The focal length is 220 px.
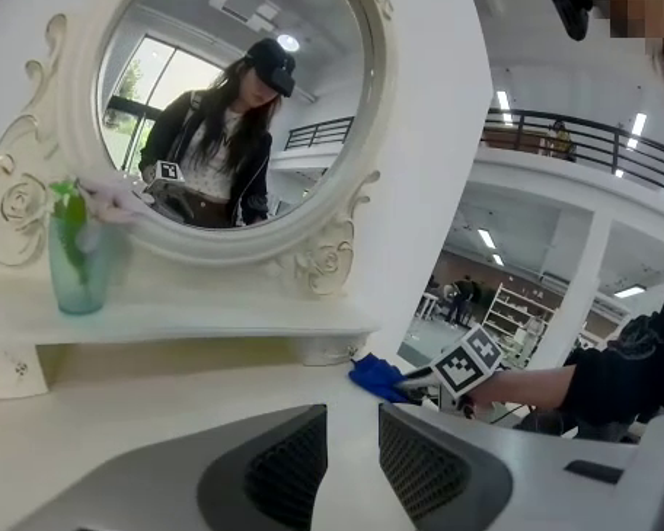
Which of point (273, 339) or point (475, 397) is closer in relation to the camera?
point (475, 397)

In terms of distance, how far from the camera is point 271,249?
1.255 ft

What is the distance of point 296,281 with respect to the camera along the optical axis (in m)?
0.45

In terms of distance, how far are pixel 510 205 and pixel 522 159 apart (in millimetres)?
1055

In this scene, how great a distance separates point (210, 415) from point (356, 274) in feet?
1.40

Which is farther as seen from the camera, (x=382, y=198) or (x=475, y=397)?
(x=382, y=198)

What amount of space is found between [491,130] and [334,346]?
366.8 centimetres

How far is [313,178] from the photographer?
0.44m

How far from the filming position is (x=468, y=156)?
0.79m

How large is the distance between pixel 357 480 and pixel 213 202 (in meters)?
0.43

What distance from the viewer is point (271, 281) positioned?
0.41 metres

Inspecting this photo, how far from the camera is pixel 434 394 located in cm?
28.8

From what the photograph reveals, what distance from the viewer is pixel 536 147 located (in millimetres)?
1988

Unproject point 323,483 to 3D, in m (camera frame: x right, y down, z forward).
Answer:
(-0.016, 0.231, 0.169)

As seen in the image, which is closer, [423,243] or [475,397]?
[475,397]

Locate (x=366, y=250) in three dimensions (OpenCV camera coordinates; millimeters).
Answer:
(85, -38, 548)

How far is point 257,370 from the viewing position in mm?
331

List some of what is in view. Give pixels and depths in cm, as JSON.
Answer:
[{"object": "cloth", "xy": [373, 377], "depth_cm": 38.5}]
